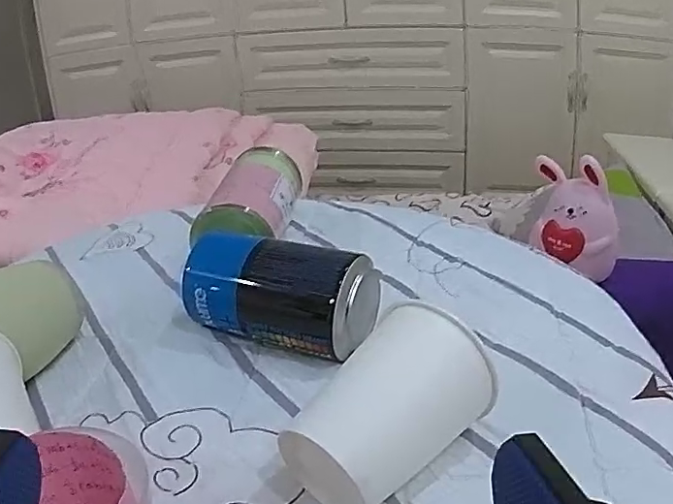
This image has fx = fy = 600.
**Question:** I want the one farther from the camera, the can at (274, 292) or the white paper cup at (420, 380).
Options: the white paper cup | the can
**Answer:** the can

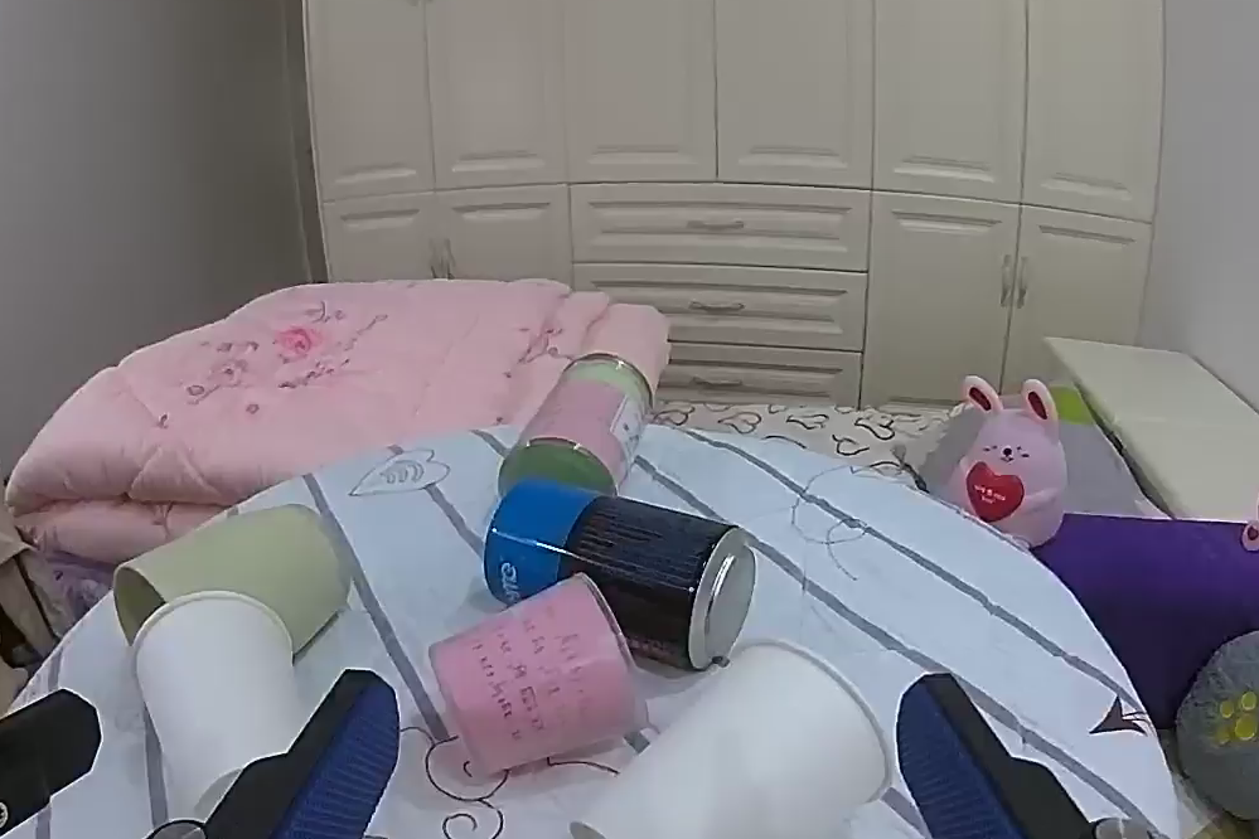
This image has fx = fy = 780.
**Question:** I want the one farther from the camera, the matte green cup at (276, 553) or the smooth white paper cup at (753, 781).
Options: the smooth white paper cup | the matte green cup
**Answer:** the matte green cup

